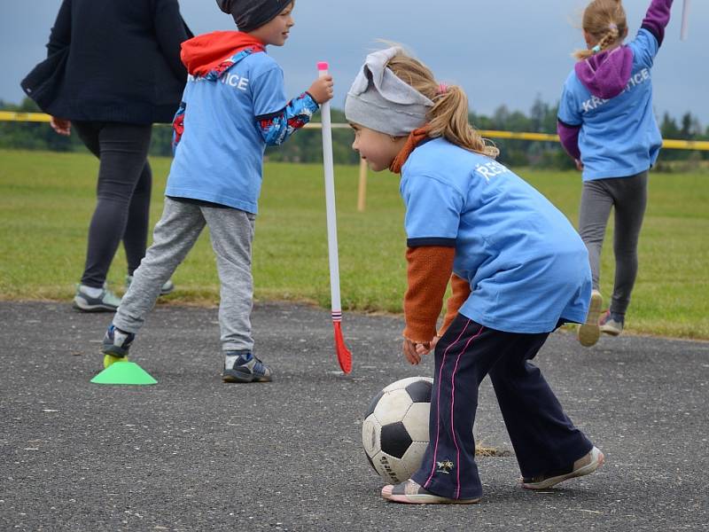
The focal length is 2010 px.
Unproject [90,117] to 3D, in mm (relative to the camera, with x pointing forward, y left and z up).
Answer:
(11716, 1535, 864)

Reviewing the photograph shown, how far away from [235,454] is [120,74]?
16.9ft

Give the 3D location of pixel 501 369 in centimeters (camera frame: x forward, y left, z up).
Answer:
(629, -46, -32)

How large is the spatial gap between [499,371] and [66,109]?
6117 mm

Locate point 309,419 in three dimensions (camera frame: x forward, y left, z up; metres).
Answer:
(8.02, 0.18, -0.61)

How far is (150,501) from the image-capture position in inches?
230

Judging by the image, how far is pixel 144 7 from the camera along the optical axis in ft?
38.6

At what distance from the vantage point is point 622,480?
6672 millimetres

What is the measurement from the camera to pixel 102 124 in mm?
11928

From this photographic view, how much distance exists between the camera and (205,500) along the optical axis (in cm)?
588

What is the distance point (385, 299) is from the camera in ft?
45.6

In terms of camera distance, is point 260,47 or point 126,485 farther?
point 260,47

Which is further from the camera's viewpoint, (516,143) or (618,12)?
(516,143)

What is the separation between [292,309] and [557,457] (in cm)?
715

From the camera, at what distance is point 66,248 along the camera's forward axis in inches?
807

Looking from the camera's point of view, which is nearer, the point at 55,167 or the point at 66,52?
the point at 66,52

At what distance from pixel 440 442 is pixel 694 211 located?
36.3 meters

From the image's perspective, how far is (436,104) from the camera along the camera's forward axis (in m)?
6.25

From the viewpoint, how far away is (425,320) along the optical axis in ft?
19.7

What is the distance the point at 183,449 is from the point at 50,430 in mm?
634

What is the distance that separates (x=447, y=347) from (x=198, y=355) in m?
4.54

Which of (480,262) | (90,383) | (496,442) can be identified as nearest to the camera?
(480,262)

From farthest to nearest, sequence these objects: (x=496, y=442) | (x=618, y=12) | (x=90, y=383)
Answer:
(x=618, y=12)
(x=90, y=383)
(x=496, y=442)
